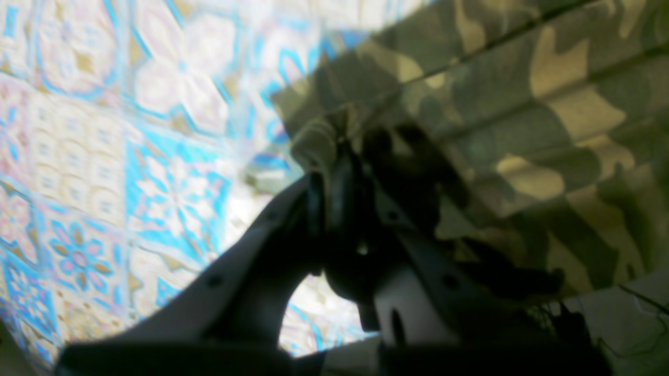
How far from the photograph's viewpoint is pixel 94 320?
268 mm

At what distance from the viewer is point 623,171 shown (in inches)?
4.44

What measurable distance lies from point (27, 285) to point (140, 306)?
0.525ft

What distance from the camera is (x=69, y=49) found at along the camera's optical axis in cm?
18.3

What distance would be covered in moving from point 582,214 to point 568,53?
0.067 m

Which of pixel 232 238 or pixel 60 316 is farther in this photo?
pixel 60 316

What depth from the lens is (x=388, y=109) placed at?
129mm

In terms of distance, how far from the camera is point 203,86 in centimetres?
16.7

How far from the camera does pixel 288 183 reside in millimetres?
171

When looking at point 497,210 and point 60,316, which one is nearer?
point 497,210

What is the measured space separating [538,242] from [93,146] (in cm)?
28.3

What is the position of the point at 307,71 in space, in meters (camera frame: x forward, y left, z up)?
(0.145, 0.017, 0.061)

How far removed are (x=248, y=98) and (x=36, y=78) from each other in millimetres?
168

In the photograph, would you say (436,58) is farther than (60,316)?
No

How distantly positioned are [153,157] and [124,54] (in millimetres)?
65

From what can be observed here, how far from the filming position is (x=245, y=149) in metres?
0.172

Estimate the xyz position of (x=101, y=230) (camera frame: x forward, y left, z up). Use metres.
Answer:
(0.225, 0.191, -0.032)

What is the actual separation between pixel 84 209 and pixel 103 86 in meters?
0.103

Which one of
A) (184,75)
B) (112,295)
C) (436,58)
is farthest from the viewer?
(112,295)

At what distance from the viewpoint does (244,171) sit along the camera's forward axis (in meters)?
0.177

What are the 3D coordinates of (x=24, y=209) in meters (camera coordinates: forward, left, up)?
(0.244, 0.278, -0.016)

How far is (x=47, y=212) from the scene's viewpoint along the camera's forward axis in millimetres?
236

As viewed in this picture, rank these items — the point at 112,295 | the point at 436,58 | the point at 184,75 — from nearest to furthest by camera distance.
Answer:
the point at 436,58 → the point at 184,75 → the point at 112,295
